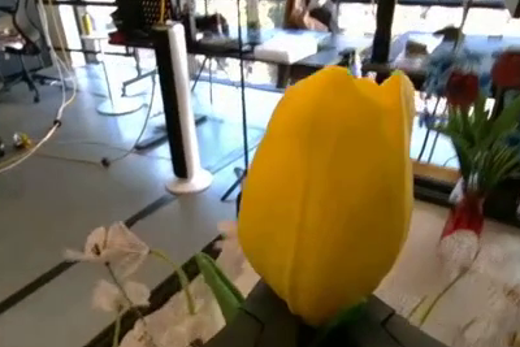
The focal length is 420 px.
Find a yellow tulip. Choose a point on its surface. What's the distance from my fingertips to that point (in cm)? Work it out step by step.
Where the fingertips would meet: pixel (296, 283), depth: about 11.0 cm
Yellow tulip: pixel (330, 192), depth: about 7.4 cm
Forward = object depth - fingertip depth = 7.4 - 11.0 = -3.6 cm
Right of the fingertips: about 0.3 cm
Down from the fingertips: about -2.2 cm
Straight-line distance = sqrt(forward^2 + right^2 + down^2) = sqrt((-3.6)^2 + 0.3^2 + (-2.2)^2) = 4.2 cm
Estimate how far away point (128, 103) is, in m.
3.662
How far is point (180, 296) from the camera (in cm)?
58.1
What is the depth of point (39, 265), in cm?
194.3
